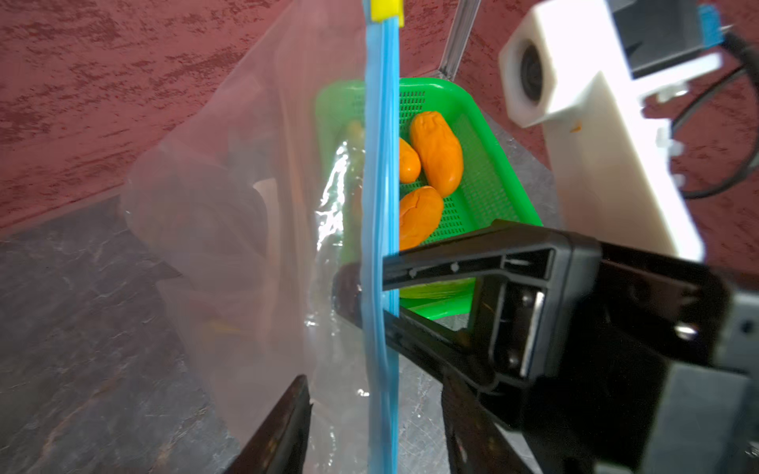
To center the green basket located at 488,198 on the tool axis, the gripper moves 0.173 metres right and 0.050 metres down.
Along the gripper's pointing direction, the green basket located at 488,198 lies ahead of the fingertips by 0.328 metres.
